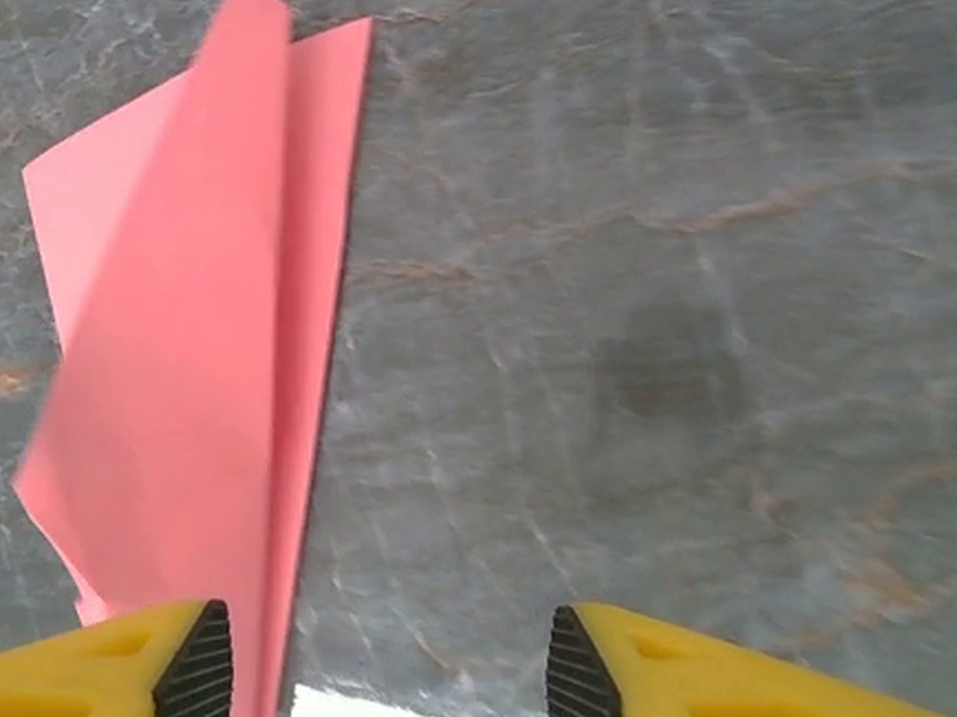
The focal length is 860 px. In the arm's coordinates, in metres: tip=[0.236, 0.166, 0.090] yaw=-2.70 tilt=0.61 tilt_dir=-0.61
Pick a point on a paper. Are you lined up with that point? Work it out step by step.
Paper: at (190, 212)
Spot straight below the gripper: (526, 521)
Error right in the image: about -0.073 m
Error up in the image: about 0.064 m
Image right, in the arm's axes = (cos(yaw), sin(yaw)) = (cos(-2.70), sin(-2.70)) = (-0.904, -0.427)
Image up, in the arm's axes = (-sin(yaw), cos(yaw)) = (0.427, -0.904)
Move = error right * image right + error up * image up = -0.073 * (-0.904, -0.427) + 0.064 * (0.427, -0.904) = (0.093, -0.027) m
New position = tip + move = (0.236, 0.166) + (0.093, -0.027) = (0.329, 0.139) m
Distance to move = sqrt(0.093^2 + (-0.027)^2) = 0.097 m
Lined up (within 0.02 m)? 0.097 >= 0.02, so no
